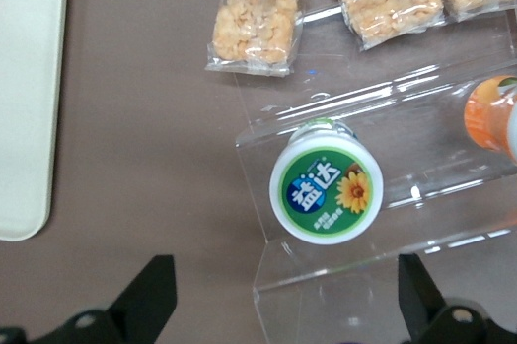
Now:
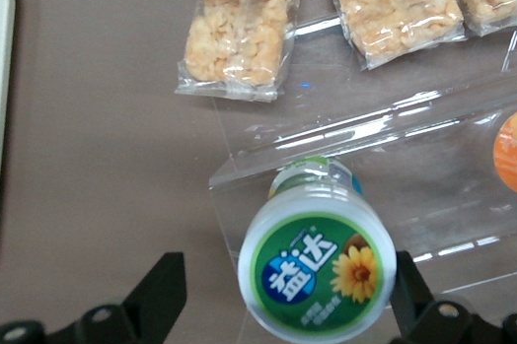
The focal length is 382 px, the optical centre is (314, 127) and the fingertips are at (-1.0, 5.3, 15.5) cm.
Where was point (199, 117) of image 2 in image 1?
[222, 92]
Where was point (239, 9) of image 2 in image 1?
[257, 0]
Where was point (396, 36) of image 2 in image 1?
[387, 22]
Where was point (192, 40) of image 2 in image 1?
[219, 26]
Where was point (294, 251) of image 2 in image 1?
[310, 174]
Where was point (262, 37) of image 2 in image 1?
[277, 23]
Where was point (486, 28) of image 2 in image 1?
[463, 14]
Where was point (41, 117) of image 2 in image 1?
[89, 95]
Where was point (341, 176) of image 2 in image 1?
[345, 130]
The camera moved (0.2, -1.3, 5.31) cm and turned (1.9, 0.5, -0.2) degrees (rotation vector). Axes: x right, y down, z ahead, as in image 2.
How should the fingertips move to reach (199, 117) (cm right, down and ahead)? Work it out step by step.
In image 1: (222, 92)
Lens distortion: small
With the camera's turn undone = (222, 92) rotated by (-1.9, -0.5, 0.2) degrees = (219, 104)
Shift in x = 219 − 199 = 20 px
Pixels from centre = 219 − 314 = -95 px
Depth = (focal length × move right − pixels from centre × move ahead) ÷ shift = (382 × 0.2 − (-95) × 5.31) ÷ 20 = (76.4 − (-504.45)) ÷ 20 = 580.85 ÷ 20 = 29.0 cm
Right of the camera = (x − centre x) × depth ÷ focal length = (199 − 314) × 29.0 ÷ 382 = -8.7 cm
Down from the camera = (y − centre y) × depth ÷ focal length = (117 − 127) × 29.0 ÷ 382 = -0.8 cm
Offset = (right, down, depth) − fingertips = (-8.7, -0.8, 29.0) − (-1.0, 5.3, 15.5) = (-7.7, -6.1, 13.5) cm
Between the fingers? no
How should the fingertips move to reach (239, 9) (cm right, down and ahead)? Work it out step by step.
In image 1: (257, 0)
Lens distortion: small
With the camera's turn undone = (257, 0) rotated by (-1.9, -0.5, 0.2) degrees = (255, 14)
Shift in x = 255 − 239 = 16 px
Pixels from centre = 255 − 314 = -59 px
Depth = (focal length × move right − pixels from centre × move ahead) ÷ shift = (382 × 0.2 − (-59) × 5.31) ÷ 16 = (76.4 − (-313.29)) ÷ 16 = 389.69 ÷ 16 = 24.4 cm
Right of the camera = (x − centre x) × depth ÷ focal length = (239 − 314) × 24.4 ÷ 382 = -4.8 cm
Down from the camera = (y − centre y) × depth ÷ focal length = (9 − 127) × 24.4 ÷ 382 = -7.5 cm
Offset = (right, down, depth) − fingertips = (-4.8, -7.5, 24.4) − (-1.0, 5.3, 15.5) = (-3.8, -12.8, 8.9) cm
Between the fingers? no
